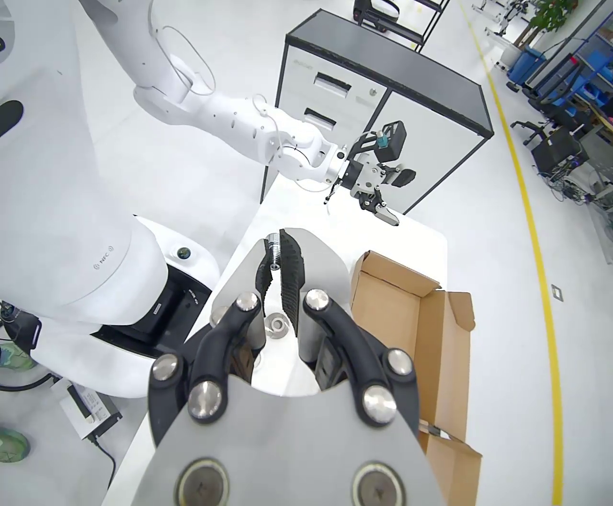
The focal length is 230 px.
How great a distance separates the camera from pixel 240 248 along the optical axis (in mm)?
577

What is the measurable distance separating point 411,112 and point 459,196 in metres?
1.61

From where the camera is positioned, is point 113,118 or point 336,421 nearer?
point 336,421

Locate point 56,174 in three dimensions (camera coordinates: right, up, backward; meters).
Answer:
(-0.241, 0.070, -0.224)

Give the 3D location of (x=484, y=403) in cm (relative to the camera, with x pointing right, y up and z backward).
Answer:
(108.9, -91.7, -121.8)

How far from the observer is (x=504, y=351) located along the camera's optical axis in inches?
54.57

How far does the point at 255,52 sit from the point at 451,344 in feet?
9.18

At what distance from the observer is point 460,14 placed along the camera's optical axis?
416.5cm

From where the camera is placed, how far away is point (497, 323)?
146.9 centimetres

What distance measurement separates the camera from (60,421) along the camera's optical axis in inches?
32.65

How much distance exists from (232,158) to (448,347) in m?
1.52

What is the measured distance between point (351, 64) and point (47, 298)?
0.94 m

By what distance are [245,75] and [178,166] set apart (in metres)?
1.18

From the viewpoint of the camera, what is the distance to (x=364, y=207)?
45.8 cm

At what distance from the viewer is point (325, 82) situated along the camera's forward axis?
0.80 meters

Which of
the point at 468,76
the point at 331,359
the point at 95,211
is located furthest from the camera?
the point at 468,76

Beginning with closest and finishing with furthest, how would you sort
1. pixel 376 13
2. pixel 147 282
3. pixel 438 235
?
pixel 147 282 < pixel 438 235 < pixel 376 13

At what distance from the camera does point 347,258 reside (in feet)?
2.07

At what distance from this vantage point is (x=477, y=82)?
3.28 m

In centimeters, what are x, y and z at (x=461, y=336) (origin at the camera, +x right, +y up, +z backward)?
(51.5, -28.8, -68.1)

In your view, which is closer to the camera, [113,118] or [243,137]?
[243,137]

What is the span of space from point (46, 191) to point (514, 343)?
2218 millimetres

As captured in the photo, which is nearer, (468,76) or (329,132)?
(329,132)
